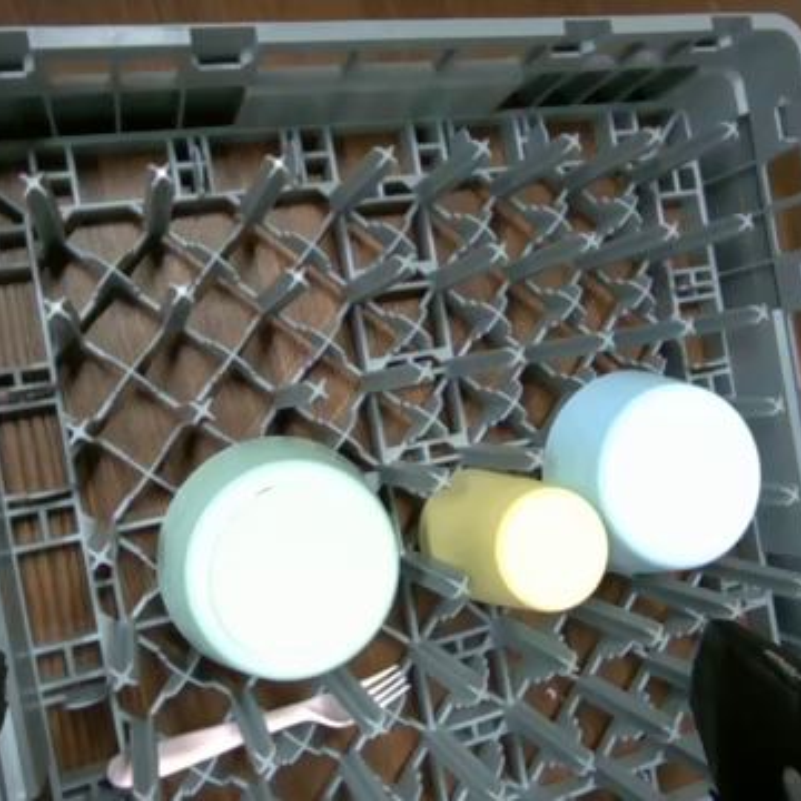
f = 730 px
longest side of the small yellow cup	101 mm
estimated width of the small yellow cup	61 mm
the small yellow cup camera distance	333 mm
